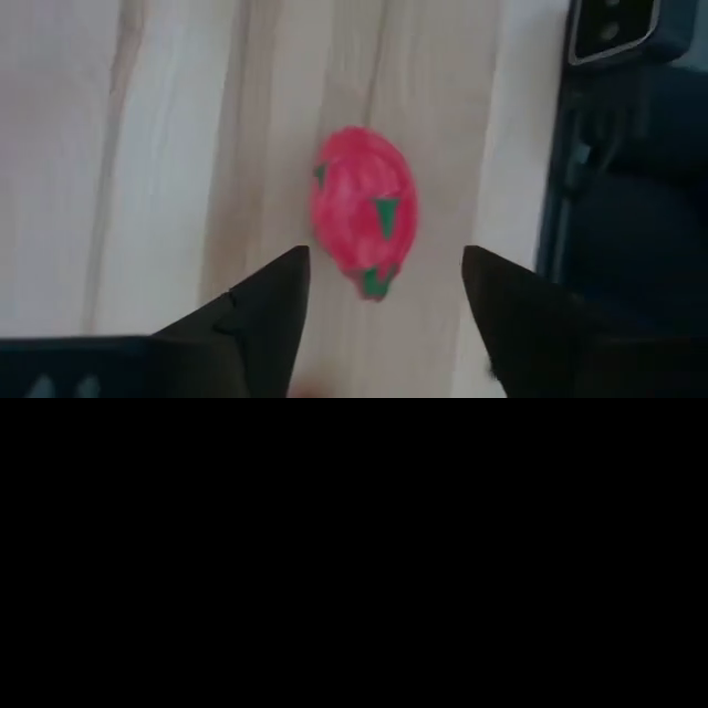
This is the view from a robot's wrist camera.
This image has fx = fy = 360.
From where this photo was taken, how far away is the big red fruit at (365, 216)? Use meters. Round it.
0.14

